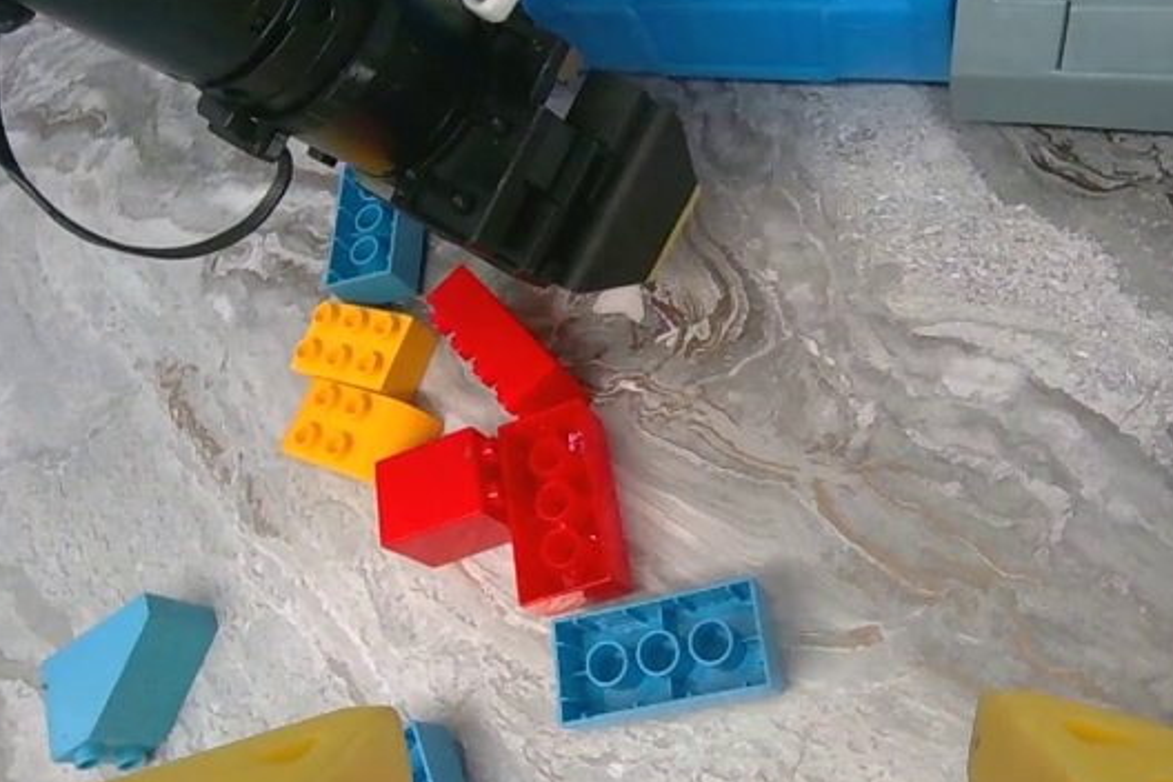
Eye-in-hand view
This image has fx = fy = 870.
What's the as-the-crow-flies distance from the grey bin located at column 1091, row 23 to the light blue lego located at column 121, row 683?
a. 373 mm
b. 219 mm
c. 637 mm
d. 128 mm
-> a
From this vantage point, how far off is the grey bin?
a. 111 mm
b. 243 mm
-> b
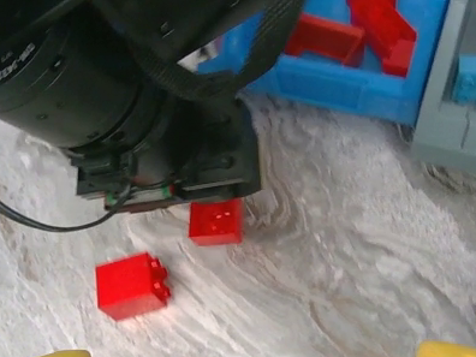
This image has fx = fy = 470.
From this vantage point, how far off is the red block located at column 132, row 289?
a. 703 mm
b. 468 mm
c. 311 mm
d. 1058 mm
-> c
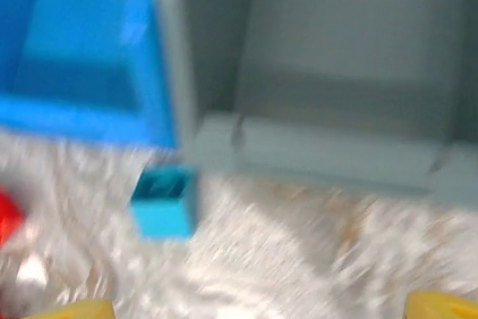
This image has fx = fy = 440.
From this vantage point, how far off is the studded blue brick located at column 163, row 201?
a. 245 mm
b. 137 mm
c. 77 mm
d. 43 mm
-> a
